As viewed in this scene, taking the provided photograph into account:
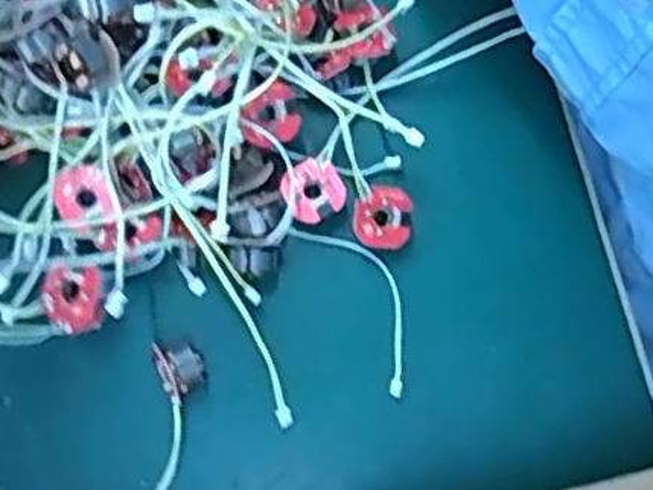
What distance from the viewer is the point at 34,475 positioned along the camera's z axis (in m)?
0.29

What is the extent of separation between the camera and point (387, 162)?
30.6 cm

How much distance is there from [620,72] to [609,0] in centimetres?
2.2

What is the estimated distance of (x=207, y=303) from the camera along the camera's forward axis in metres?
0.30

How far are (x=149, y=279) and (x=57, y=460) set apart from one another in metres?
0.06

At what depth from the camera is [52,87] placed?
0.920 feet

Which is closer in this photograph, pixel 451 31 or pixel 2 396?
pixel 2 396

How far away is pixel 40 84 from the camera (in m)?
0.28

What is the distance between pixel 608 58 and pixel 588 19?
0.01 m

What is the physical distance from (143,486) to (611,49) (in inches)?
7.50

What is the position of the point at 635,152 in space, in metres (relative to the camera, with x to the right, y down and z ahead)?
(0.091, -0.027, 0.264)

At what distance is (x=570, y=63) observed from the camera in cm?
26.5

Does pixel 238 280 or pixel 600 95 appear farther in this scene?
pixel 238 280

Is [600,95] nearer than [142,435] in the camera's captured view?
Yes

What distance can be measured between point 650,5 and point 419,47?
114 millimetres

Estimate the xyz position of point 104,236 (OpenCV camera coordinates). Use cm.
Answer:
(-7.1, -0.3, 28.8)

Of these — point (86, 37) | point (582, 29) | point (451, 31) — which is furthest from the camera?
point (451, 31)

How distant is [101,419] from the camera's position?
0.952 feet

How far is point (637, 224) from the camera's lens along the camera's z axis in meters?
0.31

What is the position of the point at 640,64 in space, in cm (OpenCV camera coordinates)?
(8.0, -4.6, 23.0)

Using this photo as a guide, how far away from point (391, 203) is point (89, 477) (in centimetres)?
13.1

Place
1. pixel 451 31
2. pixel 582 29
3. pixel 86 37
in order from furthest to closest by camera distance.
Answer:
pixel 451 31, pixel 86 37, pixel 582 29

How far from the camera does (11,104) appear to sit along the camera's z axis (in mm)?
288
